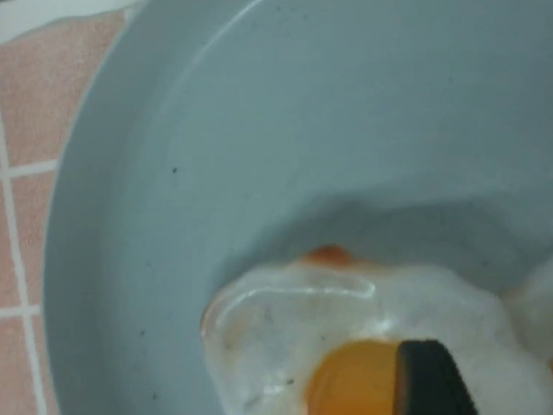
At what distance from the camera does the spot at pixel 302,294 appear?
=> approx. 154 mm
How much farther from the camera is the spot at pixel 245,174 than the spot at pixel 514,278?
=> approx. 23 mm
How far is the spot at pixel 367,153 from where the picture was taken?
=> approx. 158 mm
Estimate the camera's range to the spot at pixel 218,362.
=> approx. 165 mm
